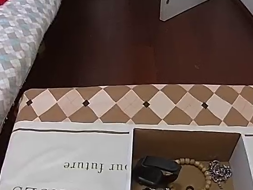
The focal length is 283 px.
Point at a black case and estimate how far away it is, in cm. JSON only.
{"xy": [155, 169], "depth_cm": 40.7}
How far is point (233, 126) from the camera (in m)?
0.53
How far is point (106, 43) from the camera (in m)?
1.59
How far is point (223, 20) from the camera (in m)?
1.84
